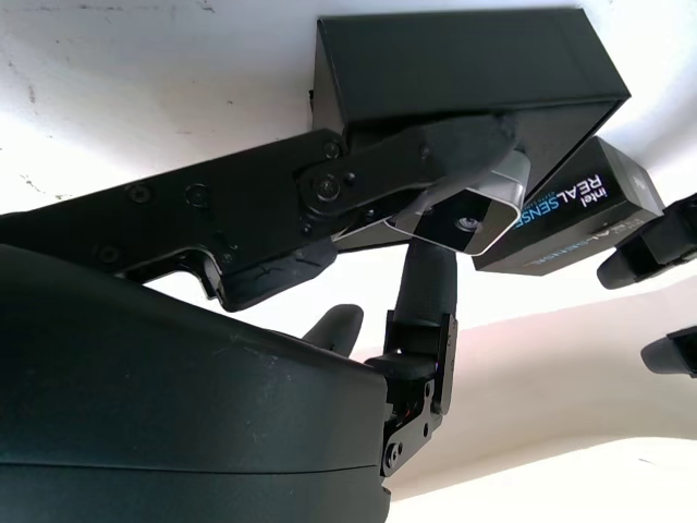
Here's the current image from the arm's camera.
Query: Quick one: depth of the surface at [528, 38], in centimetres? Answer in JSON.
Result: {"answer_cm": 12.7}
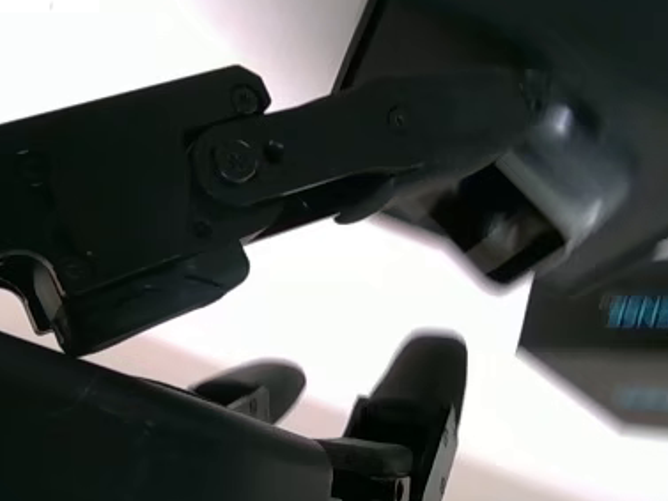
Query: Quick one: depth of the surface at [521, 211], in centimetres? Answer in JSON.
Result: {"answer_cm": 15.1}
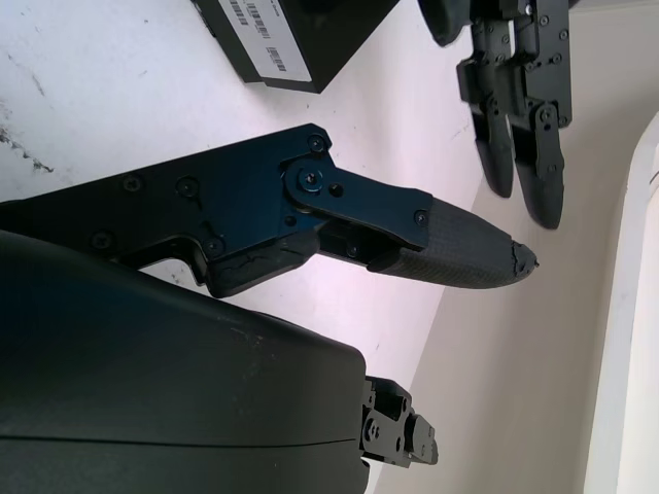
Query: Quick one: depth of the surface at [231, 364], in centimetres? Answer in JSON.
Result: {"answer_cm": 6.7}
